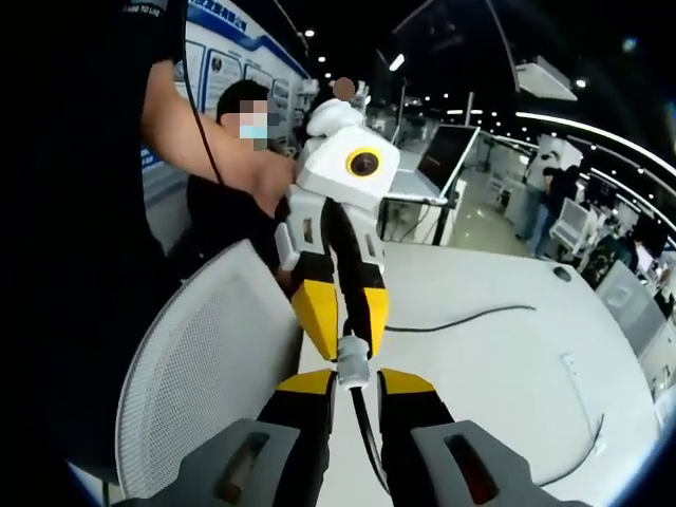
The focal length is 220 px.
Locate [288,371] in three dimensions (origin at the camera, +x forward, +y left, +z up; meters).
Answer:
(0.321, 0.095, -0.175)

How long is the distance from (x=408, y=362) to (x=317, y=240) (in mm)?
278

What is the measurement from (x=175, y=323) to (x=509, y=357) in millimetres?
546

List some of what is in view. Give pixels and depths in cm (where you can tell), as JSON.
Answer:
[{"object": "gland", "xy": [352, 364], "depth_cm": 10.9}, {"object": "cable", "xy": [368, 437]}]

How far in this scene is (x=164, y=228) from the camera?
1.067 metres

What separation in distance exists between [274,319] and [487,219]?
12.733 feet

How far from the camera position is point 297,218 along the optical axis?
0.159 metres

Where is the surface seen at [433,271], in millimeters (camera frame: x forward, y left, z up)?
(548, -220, -25)

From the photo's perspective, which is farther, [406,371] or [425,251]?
[425,251]

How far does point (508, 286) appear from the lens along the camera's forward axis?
52.1 cm

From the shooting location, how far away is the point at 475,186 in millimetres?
4057

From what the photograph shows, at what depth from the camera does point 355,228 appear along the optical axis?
0.588 feet

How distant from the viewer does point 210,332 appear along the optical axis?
23.6 centimetres

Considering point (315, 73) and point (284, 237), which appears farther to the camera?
point (315, 73)

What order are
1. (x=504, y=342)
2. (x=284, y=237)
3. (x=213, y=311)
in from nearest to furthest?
(x=284, y=237) → (x=213, y=311) → (x=504, y=342)

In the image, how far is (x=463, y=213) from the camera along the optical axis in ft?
10.601

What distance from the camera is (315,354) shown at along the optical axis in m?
0.332

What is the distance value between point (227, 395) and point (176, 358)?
0.285ft
